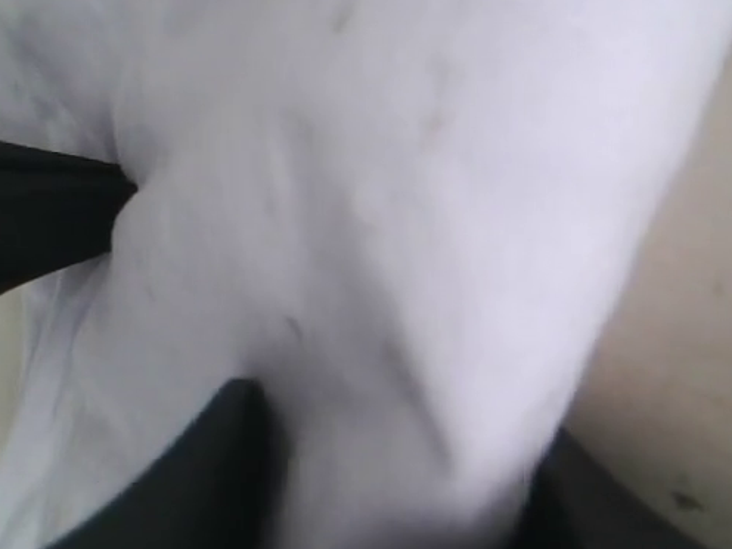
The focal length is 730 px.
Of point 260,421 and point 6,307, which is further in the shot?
point 6,307

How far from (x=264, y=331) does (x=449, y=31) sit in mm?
57

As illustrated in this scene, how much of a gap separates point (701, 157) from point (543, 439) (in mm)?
42

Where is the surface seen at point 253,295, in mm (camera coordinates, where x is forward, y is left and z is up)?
(126, 19, -4)

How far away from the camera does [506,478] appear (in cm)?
9.1

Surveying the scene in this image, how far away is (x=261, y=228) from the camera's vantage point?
0.407 feet

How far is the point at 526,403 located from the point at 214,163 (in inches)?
2.88

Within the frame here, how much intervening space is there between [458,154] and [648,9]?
0.028 m

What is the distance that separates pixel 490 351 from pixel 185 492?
40 millimetres

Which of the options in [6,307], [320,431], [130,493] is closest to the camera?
[130,493]

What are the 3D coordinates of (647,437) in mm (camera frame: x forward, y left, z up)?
(102, -39, -23)

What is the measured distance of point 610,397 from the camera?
106mm

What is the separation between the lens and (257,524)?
0.297ft

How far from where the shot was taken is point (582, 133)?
0.089m

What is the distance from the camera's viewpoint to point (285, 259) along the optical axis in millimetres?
119

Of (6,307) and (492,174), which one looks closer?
(492,174)

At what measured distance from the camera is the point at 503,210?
9.2cm

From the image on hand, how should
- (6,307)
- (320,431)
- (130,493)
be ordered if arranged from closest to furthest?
1. (130,493)
2. (320,431)
3. (6,307)

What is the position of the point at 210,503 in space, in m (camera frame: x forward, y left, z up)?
(0.083, 0.017, -0.026)

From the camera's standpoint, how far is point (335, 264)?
0.108m

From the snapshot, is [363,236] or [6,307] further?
[6,307]

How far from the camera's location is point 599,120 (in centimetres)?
8.9

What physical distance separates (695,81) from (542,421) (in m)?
0.047
